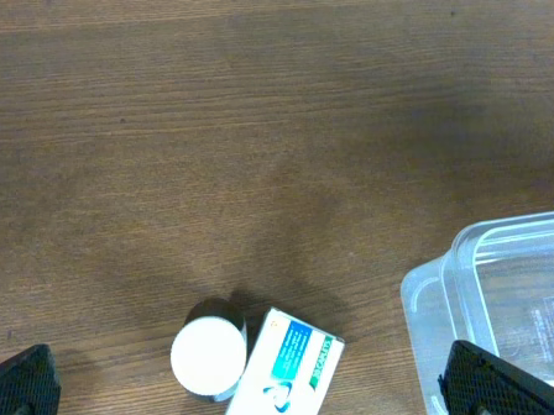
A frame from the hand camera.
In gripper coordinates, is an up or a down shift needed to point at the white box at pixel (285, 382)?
Down

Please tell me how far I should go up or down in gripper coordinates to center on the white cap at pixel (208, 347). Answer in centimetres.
Down by 4.2 cm

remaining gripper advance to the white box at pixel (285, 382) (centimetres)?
Approximately 9.8 cm

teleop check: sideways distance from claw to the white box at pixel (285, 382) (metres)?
Right by 0.018 m

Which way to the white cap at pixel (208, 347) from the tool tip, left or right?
Left

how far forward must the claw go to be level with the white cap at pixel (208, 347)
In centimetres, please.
Approximately 5.0 cm

